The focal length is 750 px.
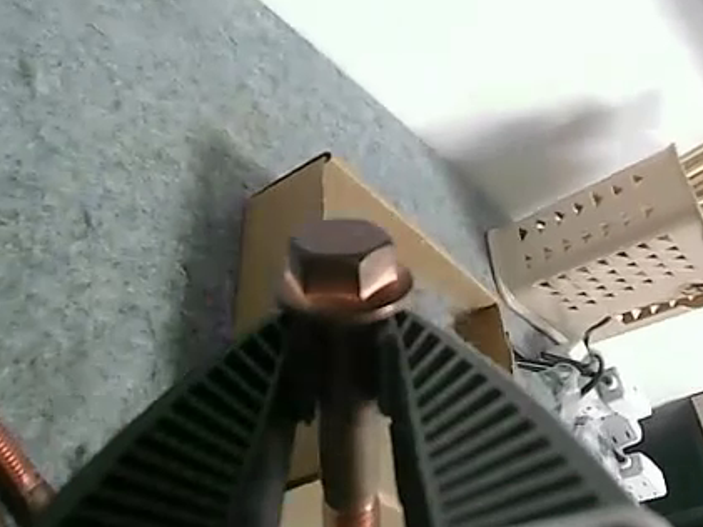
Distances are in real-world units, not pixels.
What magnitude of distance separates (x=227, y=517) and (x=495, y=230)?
55.3cm

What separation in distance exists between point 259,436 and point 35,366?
0.507 feet

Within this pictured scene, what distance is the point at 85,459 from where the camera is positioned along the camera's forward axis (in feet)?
0.752

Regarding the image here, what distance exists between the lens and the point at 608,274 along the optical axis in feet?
1.832

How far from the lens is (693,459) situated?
1.202 meters

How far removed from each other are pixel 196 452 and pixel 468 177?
0.559m

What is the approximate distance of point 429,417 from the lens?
0.098m

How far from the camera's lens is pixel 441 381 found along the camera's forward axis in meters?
0.104

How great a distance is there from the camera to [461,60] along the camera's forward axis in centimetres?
52.1

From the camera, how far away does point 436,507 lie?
8.3 centimetres

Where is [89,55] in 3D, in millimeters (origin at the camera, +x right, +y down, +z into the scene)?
(-106, -84, 302)

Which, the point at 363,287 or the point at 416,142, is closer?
the point at 363,287

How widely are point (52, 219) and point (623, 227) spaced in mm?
409

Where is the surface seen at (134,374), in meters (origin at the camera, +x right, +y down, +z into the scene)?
(-0.072, 0.037, 0.256)

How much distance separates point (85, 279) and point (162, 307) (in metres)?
0.033

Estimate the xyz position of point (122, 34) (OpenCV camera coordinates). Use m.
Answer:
(-0.100, -0.100, 0.325)

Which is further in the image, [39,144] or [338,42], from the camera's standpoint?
[338,42]

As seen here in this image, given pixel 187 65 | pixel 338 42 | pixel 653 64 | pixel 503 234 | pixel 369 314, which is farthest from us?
pixel 503 234

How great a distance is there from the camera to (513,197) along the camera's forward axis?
2.200 feet

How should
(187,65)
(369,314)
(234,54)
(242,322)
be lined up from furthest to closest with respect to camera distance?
(234,54) > (187,65) > (242,322) > (369,314)

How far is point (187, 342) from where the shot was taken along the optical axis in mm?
282

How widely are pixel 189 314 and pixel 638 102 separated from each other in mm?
439

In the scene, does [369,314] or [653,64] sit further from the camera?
[653,64]
